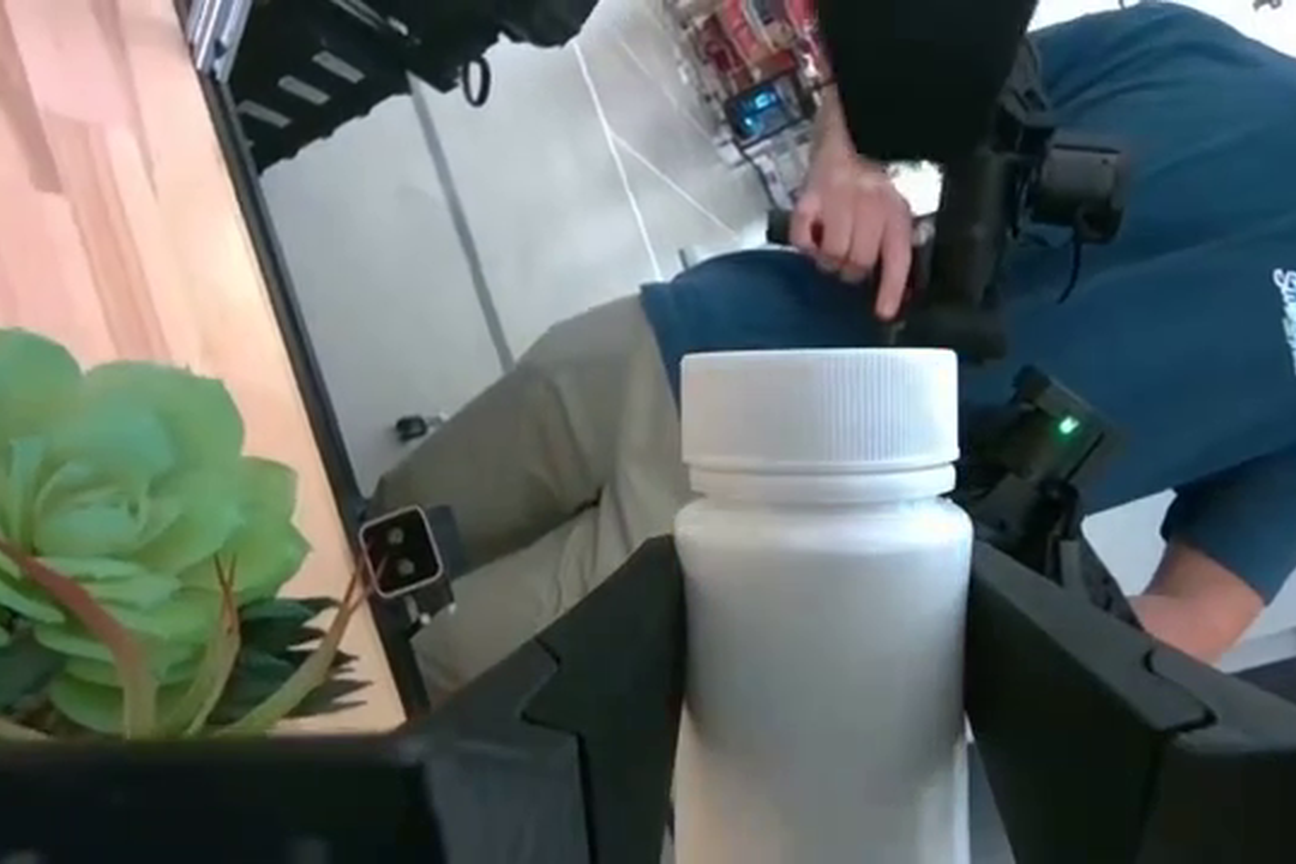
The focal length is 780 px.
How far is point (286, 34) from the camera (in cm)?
68.9
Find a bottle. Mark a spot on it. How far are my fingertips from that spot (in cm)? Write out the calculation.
Where the fingertips would meet: at (820, 575), depth ≈ 11.0 cm
Bottle: at (824, 538), depth ≈ 8.5 cm
Ahead = object depth - fingertip depth = 8.5 - 11.0 = -2.5 cm
Right of the fingertips ≈ -0.2 cm
Down from the fingertips ≈ -0.8 cm
Distance = √(ahead² + right² + down²) = √((-2.5)² + (-0.2)² + (-0.8)²) = 2.6 cm
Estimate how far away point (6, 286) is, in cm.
32.6
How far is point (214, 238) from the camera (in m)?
0.44
